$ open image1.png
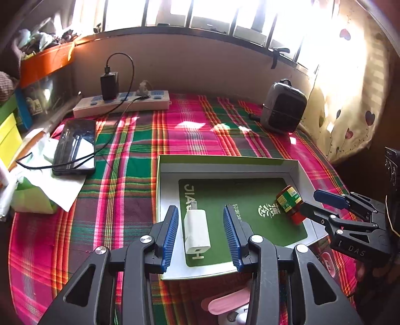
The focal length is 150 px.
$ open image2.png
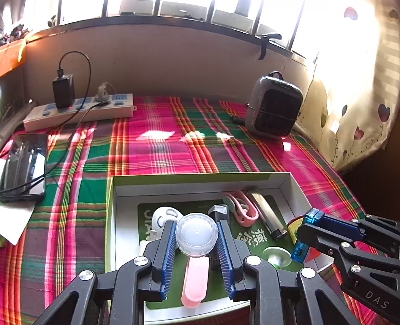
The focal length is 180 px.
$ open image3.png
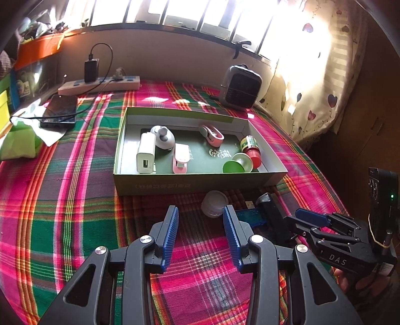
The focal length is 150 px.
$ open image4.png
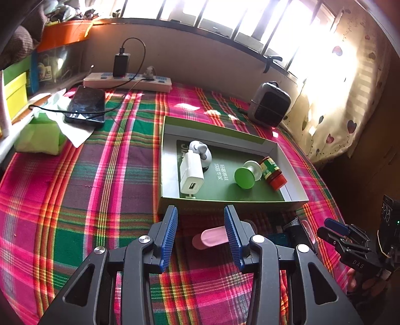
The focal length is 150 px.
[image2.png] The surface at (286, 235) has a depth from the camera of 0.196 m.
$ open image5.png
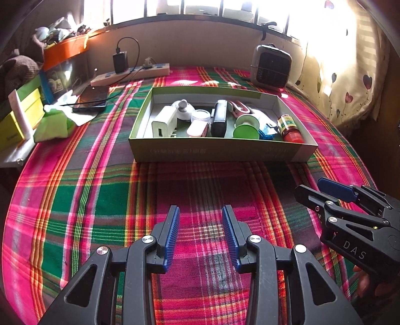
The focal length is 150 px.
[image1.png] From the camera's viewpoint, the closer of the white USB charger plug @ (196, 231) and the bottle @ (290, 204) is the white USB charger plug.
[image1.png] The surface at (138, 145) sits 0.244 m from the camera.
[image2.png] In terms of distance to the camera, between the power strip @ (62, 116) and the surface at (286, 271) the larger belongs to the power strip @ (62, 116).
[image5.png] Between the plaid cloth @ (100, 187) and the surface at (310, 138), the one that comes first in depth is the plaid cloth @ (100, 187).
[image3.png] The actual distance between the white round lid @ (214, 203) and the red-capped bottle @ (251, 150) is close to 0.122 m.
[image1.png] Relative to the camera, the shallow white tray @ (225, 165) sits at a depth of 0.221 m.
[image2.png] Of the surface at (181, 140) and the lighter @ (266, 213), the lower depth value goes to the lighter @ (266, 213).
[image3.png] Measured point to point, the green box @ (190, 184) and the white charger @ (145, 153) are 0.059 m apart.
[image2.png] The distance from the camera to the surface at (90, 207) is 0.179 m.
